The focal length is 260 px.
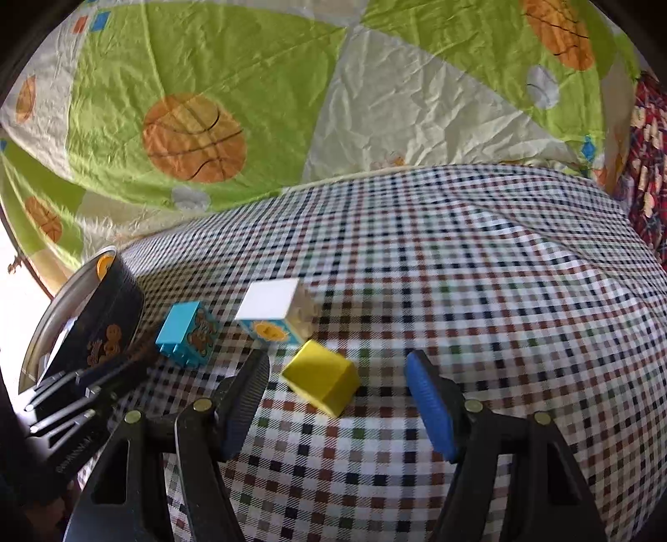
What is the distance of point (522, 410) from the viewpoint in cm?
9.8

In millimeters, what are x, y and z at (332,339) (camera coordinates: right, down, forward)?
(-3, 33, 162)

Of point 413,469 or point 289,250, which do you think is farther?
point 289,250

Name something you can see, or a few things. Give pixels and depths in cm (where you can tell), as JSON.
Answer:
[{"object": "yellow block", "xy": [321, 382], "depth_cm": 11.3}, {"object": "turquoise block", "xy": [187, 328], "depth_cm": 15.5}, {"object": "checked cloth", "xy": [500, 292], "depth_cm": 15.6}, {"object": "round black tin", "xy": [99, 328]}]

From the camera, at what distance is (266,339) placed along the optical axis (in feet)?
0.542

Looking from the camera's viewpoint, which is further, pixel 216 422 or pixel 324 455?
pixel 324 455

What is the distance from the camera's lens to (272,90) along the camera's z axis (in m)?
0.229

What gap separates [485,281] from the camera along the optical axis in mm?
166

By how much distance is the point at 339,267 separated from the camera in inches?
8.26

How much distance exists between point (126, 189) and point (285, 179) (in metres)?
0.294

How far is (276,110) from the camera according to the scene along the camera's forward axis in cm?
25.0

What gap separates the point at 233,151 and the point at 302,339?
0.898 feet

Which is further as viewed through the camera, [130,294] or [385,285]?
[130,294]

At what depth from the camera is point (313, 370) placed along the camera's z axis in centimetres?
11.8

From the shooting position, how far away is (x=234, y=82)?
0.700 ft

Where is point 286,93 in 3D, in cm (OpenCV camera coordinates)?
(-5.9, -22.8, 23.3)

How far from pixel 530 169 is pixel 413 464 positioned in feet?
1.173

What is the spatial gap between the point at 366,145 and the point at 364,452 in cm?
32.5
